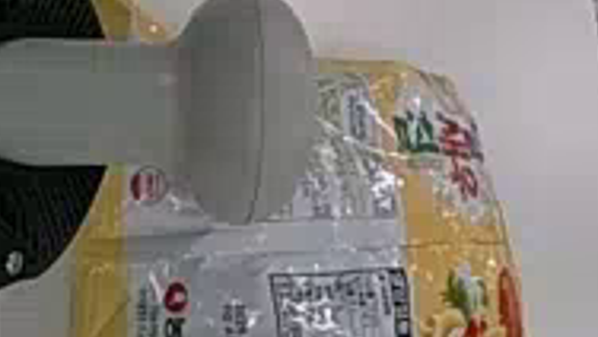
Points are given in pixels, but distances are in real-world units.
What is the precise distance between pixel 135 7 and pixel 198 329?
117mm

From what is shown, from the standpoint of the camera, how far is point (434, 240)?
302mm

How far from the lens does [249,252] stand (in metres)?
0.253

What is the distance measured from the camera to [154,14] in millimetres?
307

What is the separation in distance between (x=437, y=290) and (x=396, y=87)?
0.309ft

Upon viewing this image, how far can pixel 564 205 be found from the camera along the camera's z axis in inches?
20.48

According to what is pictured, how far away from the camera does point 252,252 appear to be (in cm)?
25.3

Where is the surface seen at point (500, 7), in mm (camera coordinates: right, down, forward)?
(153, -122, 511)

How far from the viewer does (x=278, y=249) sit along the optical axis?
25.9 cm

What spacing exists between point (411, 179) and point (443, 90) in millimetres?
71

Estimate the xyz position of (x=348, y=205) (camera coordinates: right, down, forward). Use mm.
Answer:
(20, 14, 278)

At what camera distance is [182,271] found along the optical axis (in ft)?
0.798

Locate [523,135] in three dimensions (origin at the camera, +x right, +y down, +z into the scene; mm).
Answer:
(163, -25, 499)

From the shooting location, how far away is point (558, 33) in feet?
1.850

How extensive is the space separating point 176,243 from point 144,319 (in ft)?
0.090

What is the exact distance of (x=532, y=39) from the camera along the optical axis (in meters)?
0.534
